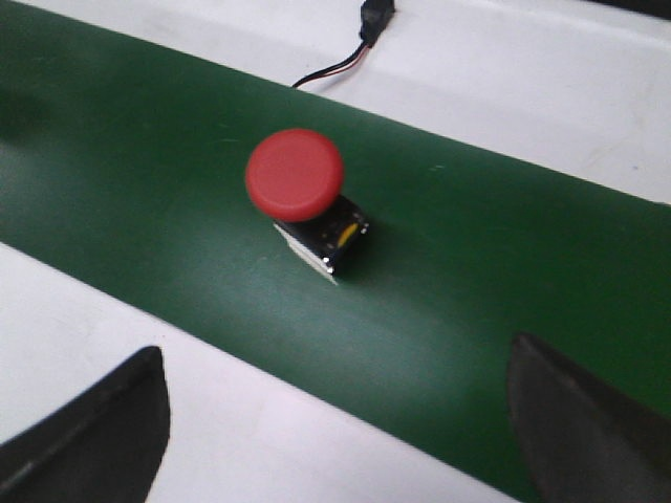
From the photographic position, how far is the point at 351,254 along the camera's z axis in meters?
0.258

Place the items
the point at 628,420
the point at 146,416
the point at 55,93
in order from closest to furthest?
the point at 628,420 < the point at 146,416 < the point at 55,93

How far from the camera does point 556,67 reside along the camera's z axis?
13.79 inches

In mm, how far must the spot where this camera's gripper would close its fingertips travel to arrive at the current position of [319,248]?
100

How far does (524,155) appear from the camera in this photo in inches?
13.10

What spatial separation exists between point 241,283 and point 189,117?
0.347 feet

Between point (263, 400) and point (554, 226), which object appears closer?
point (554, 226)

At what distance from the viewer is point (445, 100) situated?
0.355 m

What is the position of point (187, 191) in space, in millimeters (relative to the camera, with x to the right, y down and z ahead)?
(-79, -26, 283)

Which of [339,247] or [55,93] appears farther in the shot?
[55,93]

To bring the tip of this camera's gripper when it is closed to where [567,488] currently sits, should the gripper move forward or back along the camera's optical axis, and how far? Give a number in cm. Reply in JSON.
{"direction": "back", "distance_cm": 2.5}

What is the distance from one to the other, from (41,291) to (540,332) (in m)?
0.314

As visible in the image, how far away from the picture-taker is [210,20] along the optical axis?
40.8 cm

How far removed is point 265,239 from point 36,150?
15.5 cm

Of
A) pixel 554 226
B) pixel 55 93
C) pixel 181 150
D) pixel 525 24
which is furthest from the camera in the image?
pixel 525 24

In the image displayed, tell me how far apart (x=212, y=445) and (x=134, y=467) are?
0.729 ft

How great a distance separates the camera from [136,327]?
33.4 centimetres

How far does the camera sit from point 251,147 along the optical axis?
0.286m

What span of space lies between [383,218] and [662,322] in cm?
13.2

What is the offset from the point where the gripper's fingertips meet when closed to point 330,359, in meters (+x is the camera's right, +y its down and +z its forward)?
(-0.004, 0.025, 0.126)

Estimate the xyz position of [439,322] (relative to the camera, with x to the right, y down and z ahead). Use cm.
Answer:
(5.0, 3.9, 24.1)

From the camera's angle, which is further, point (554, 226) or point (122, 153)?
point (122, 153)

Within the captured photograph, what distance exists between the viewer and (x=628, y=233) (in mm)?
241

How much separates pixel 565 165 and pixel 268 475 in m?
0.258

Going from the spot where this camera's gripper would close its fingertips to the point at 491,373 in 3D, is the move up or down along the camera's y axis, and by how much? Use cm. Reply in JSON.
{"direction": "down", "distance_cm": 2.8}

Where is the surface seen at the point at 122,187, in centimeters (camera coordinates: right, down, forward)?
(-11.7, -2.9, 29.0)

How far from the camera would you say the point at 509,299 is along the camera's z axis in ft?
0.787
